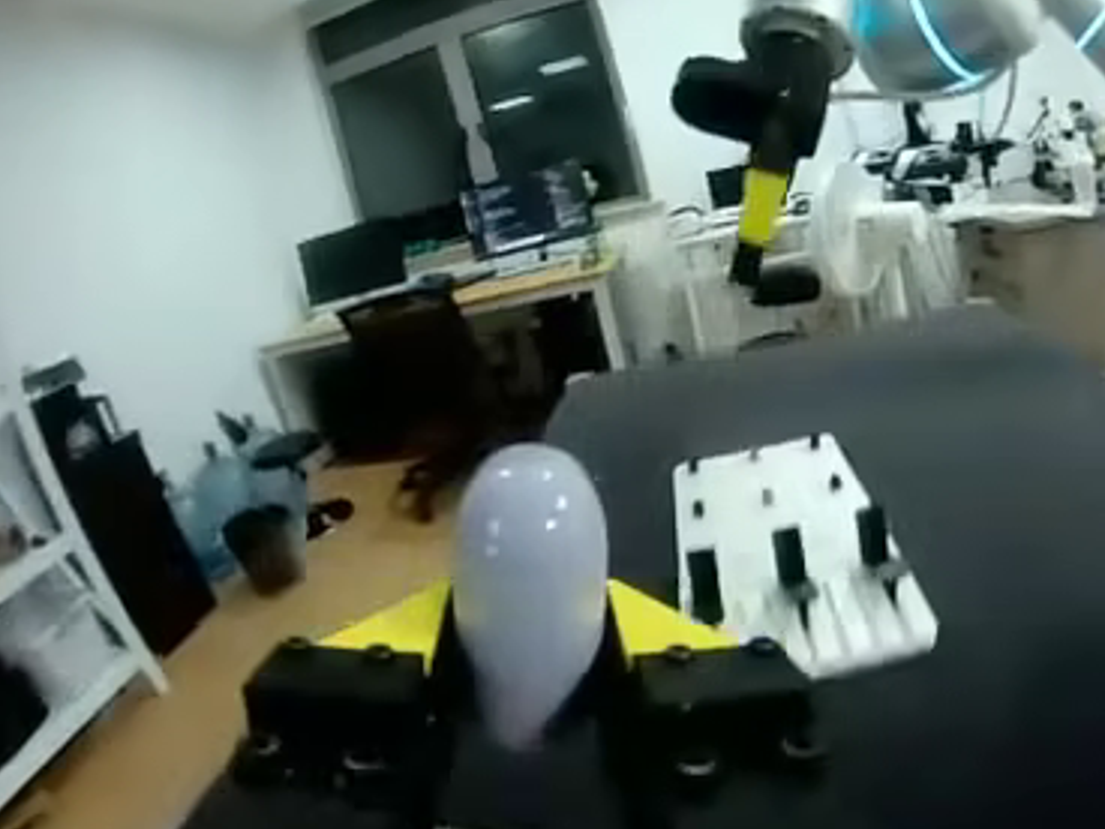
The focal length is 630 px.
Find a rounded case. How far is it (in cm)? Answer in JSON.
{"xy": [532, 572], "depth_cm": 8.8}
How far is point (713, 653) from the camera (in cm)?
8.3
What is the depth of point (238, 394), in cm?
261.8
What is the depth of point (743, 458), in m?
0.574
